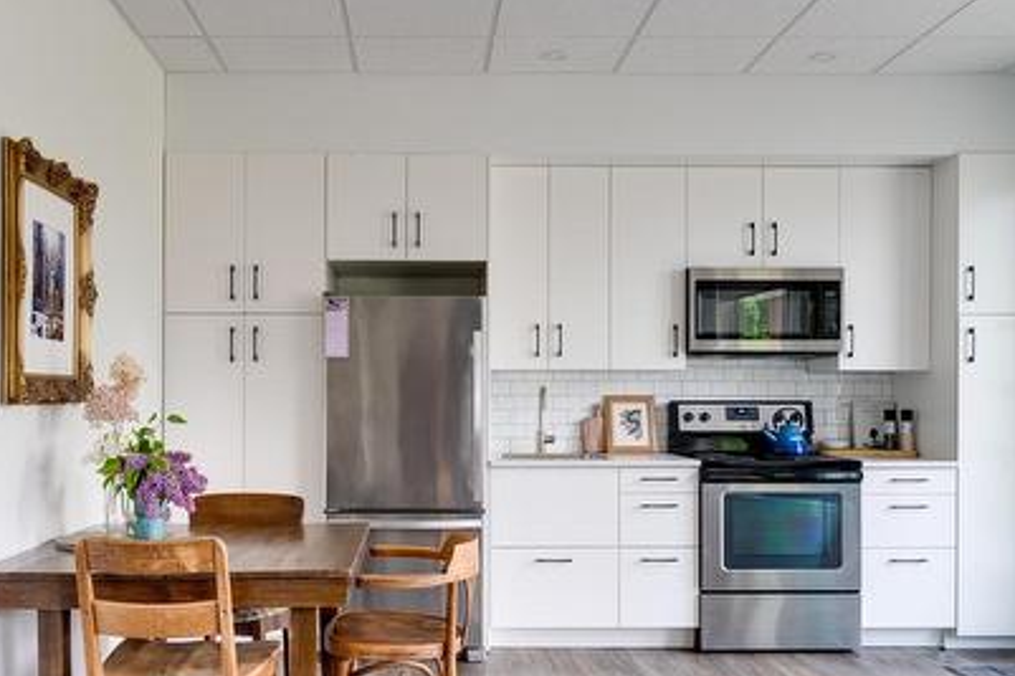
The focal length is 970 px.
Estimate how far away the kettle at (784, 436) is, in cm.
478.1
